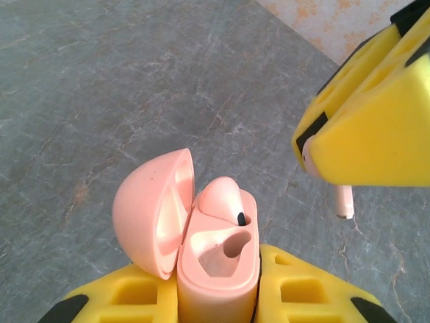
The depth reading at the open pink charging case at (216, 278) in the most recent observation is 0.066 metres.
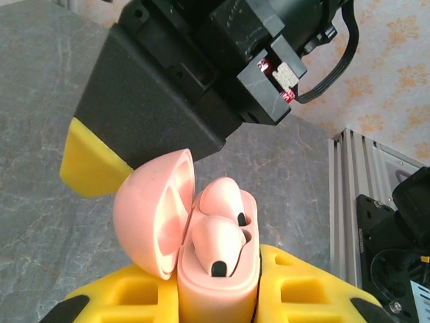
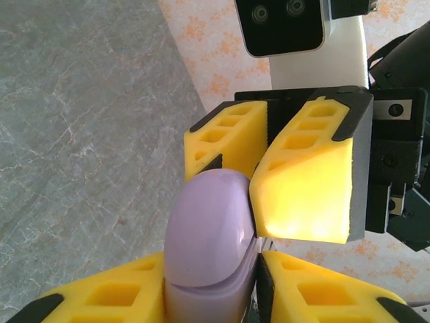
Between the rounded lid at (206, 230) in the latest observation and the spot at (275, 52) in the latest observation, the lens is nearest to the rounded lid at (206, 230) in the latest observation.
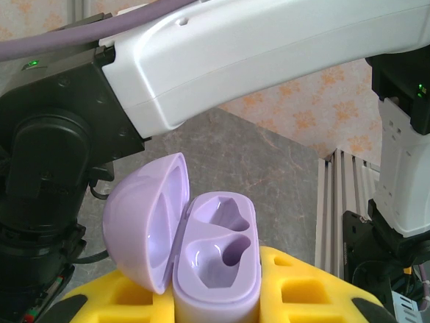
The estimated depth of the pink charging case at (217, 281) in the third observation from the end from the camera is 0.064 metres.
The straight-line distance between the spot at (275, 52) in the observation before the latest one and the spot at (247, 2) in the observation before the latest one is 0.028 metres.
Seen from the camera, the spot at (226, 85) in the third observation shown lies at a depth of 0.685 metres.
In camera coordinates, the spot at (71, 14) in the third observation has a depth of 0.392 metres.
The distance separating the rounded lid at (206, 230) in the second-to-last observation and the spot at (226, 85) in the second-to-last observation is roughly 0.648 metres.
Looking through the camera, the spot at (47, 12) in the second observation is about 0.593 metres away.
